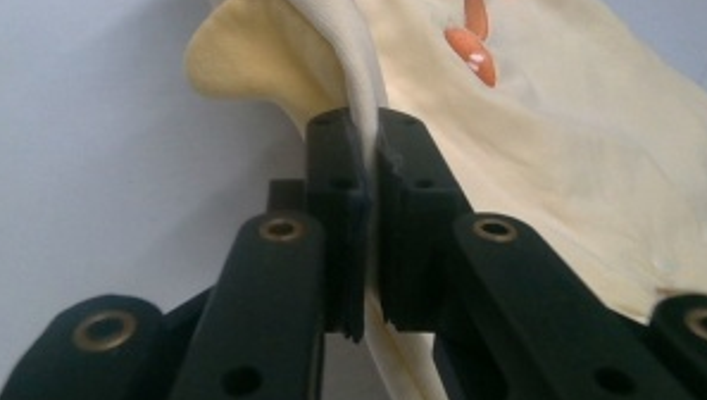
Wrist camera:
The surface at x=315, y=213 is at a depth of 8.8 centimetres.
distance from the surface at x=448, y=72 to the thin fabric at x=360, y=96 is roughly 11.0 centimetres
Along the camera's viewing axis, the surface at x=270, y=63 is 12.6 centimetres out.
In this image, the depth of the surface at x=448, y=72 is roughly 21.4 centimetres.
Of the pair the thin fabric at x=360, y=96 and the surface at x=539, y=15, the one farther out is the surface at x=539, y=15.
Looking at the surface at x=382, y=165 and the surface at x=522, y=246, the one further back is the surface at x=382, y=165.
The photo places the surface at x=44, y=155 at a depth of 15.6 centimetres.
